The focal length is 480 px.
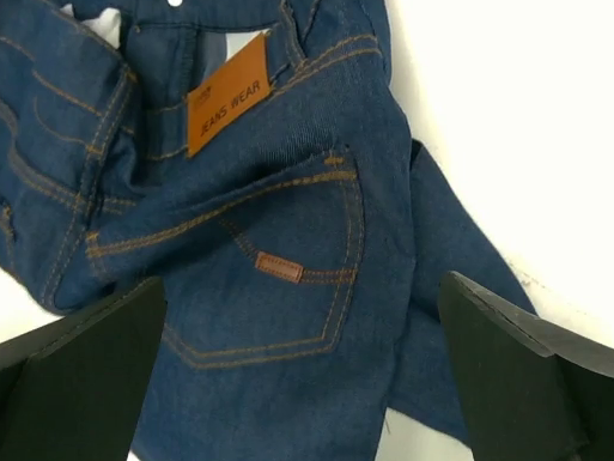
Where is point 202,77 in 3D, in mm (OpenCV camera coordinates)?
(-66, -97, 299)

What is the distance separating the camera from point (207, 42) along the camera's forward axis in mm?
297

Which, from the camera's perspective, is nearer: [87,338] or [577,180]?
[87,338]

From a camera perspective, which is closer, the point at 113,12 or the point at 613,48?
the point at 613,48

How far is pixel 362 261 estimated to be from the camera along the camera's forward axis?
0.776ft

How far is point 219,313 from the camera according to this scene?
0.265 m

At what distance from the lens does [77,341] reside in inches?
3.81

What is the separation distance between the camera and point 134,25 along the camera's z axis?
0.992 ft

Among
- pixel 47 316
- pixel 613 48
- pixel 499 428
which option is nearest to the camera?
pixel 499 428

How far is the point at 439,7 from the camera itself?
251mm

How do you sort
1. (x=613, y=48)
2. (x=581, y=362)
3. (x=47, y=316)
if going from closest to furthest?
1. (x=581, y=362)
2. (x=613, y=48)
3. (x=47, y=316)

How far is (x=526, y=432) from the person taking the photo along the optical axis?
0.087 meters

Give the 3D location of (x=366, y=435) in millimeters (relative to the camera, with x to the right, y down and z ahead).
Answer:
(30, 103, 238)

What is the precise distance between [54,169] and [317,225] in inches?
6.54

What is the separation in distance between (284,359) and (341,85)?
0.143m

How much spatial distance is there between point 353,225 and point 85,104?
6.92 inches

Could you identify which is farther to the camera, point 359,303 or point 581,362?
point 359,303

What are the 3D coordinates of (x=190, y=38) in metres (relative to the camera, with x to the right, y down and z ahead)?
(-0.073, -0.120, 0.294)

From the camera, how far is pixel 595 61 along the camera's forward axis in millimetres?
232

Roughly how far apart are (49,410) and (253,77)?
8.47 inches

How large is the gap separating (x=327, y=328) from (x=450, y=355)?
0.113 m

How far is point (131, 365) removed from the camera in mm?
123

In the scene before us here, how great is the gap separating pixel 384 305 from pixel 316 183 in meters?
0.070
